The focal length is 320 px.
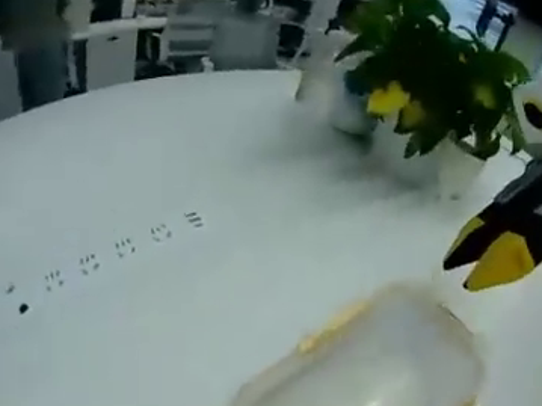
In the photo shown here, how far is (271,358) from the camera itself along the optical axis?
0.788ft

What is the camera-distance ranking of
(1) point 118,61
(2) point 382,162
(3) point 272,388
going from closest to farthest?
(3) point 272,388 < (2) point 382,162 < (1) point 118,61

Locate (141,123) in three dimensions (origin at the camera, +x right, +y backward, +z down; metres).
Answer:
(-0.249, -0.564, -0.161)

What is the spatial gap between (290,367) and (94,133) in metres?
0.524

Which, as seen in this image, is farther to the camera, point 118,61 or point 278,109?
point 118,61

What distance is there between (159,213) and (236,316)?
166 millimetres

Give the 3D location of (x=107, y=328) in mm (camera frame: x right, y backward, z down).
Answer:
(-147, -237, 99)

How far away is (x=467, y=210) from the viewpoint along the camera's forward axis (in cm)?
51.1

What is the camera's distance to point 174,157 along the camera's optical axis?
0.472 metres

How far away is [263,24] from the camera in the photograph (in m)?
2.309

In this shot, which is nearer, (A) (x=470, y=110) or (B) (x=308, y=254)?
(B) (x=308, y=254)

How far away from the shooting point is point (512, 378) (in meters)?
0.237

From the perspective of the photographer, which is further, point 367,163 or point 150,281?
point 367,163

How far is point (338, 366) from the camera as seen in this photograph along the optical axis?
233mm

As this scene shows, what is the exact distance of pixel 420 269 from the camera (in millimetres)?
358

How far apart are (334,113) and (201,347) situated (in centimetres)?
54.5

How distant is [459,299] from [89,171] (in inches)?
21.09

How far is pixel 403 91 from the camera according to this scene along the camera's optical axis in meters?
0.403

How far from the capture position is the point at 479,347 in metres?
0.268

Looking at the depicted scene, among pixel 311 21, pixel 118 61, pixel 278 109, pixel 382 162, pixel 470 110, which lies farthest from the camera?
pixel 311 21

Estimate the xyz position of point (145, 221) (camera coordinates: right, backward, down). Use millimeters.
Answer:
(-146, -353, 15)

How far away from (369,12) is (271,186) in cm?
31.2

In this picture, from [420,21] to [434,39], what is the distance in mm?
34
